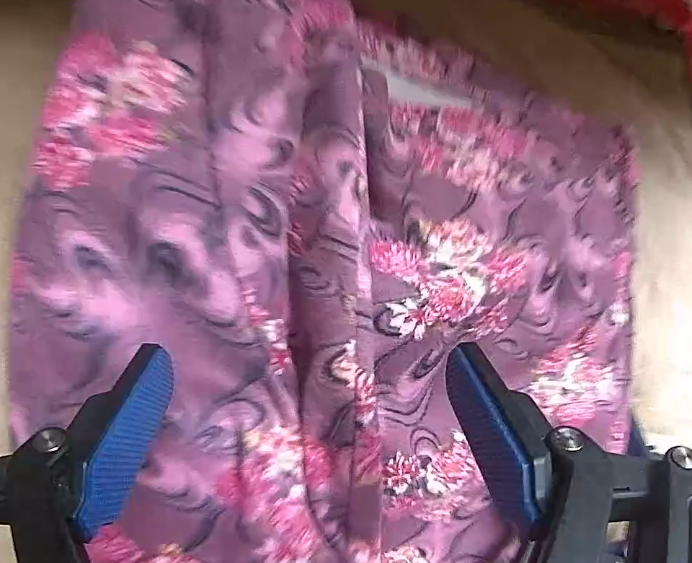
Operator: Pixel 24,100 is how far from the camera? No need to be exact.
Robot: 18 centimeters.
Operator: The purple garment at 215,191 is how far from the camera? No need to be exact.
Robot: 18 centimeters.
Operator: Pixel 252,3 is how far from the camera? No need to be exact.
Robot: 19 centimeters.
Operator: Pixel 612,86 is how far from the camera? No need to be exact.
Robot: 30 centimeters.
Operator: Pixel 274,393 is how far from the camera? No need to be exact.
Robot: 19 centimeters.
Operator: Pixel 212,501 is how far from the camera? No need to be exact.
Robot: 17 centimeters.
